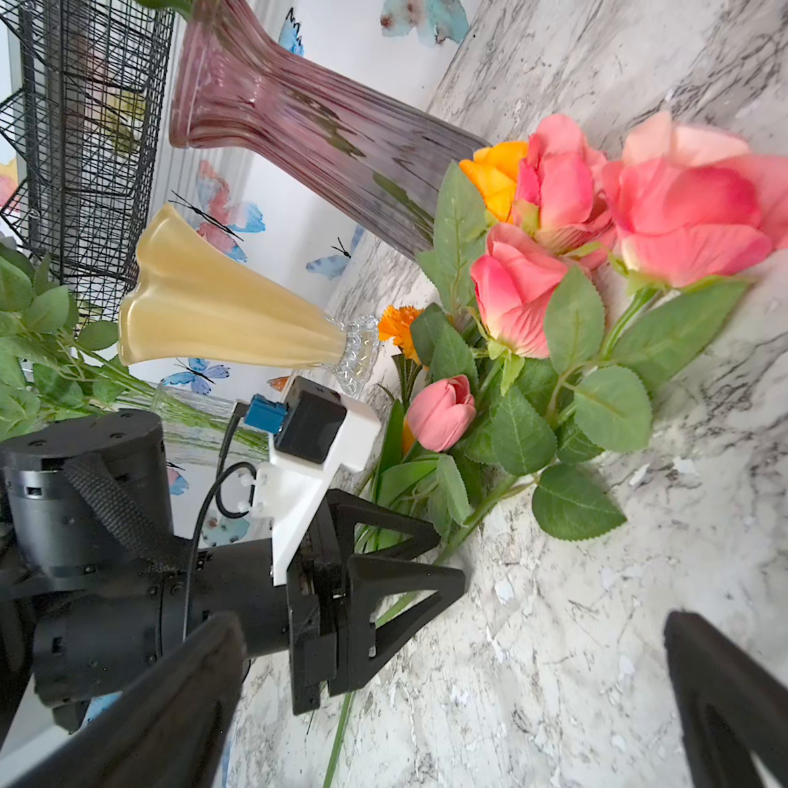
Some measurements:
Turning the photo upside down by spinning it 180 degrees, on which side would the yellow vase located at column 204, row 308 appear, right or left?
right
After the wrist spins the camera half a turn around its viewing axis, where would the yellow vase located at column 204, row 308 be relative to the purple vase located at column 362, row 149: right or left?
right
